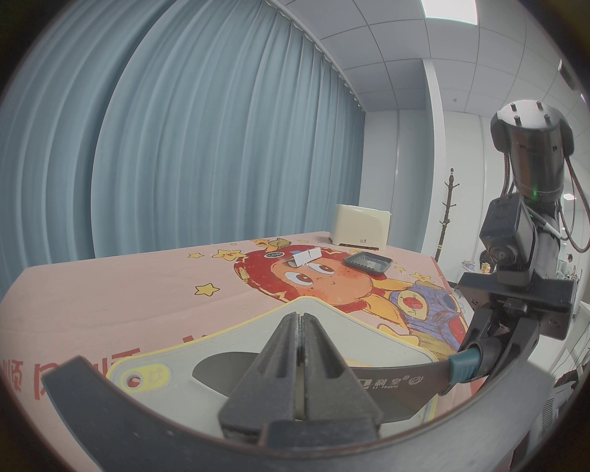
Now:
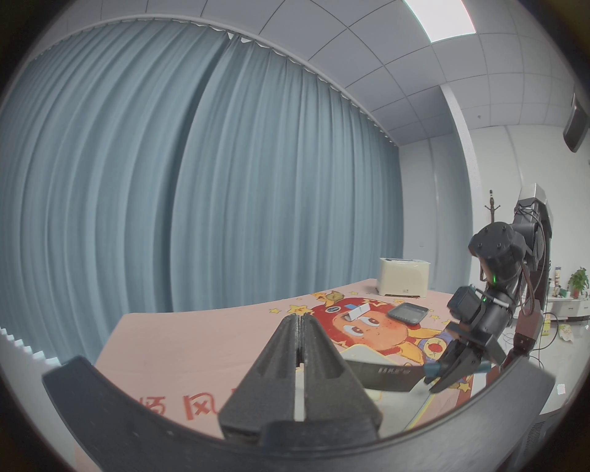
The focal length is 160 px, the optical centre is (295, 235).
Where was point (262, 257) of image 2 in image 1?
[201, 205]
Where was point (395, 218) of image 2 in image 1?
[353, 182]
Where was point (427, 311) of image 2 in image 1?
[390, 262]
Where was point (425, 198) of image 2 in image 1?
[384, 167]
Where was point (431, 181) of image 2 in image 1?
[394, 151]
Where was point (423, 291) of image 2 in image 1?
[382, 243]
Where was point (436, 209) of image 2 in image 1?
[394, 179]
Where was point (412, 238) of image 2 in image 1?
[367, 204]
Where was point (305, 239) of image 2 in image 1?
[253, 188]
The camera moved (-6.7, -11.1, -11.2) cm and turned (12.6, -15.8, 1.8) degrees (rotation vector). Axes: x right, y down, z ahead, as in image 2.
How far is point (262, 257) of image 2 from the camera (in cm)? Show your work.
Same point in image 1: (201, 205)
Lens distortion: too large to triangulate
Depth by eye ~ 106.8 cm
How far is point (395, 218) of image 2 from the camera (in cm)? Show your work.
Same point in image 1: (353, 182)
Lens distortion: too large to triangulate
Depth by eye ~ 237.2 cm
